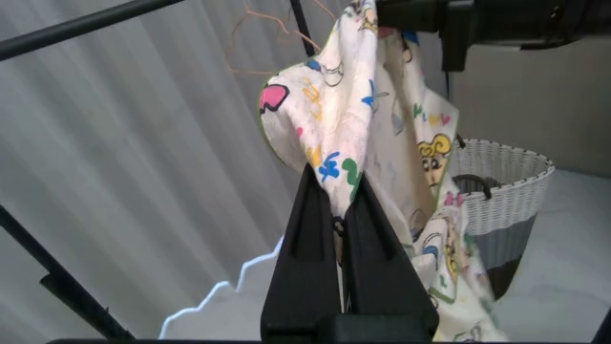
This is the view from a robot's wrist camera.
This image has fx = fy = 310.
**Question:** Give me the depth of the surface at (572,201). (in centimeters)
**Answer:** 122.6 centimetres

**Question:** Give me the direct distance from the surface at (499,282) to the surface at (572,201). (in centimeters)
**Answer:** 58.9 centimetres

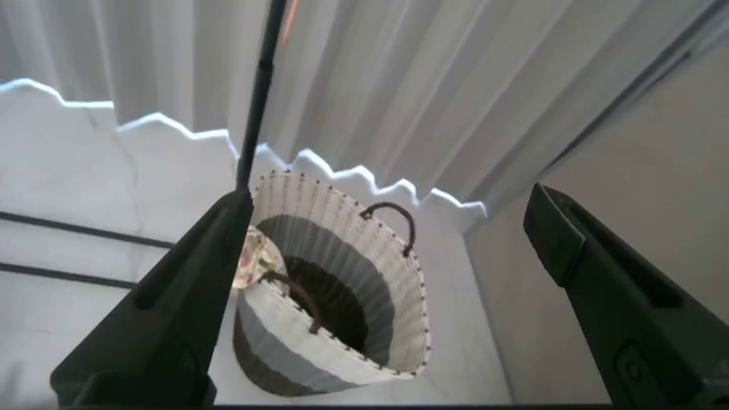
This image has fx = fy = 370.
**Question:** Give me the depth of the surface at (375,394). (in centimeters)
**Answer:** 105.7 centimetres

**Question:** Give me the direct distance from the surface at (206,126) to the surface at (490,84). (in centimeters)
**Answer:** 105.7 centimetres

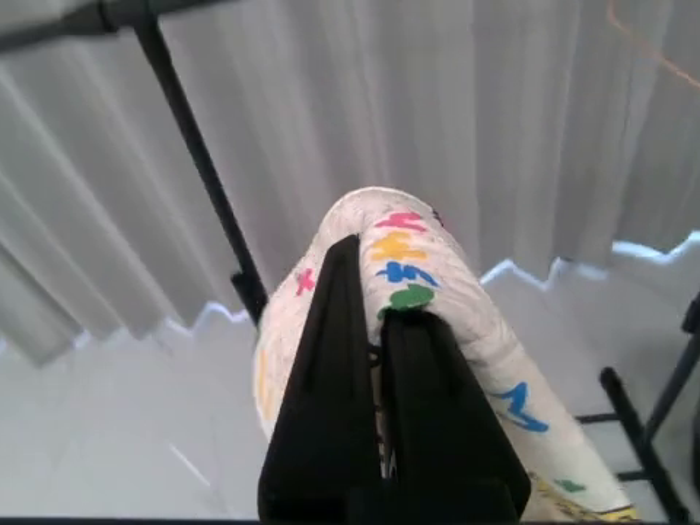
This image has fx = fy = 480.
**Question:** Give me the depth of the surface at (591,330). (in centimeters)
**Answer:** 140.5 centimetres

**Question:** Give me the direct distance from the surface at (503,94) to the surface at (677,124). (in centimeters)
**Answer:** 45.4 centimetres

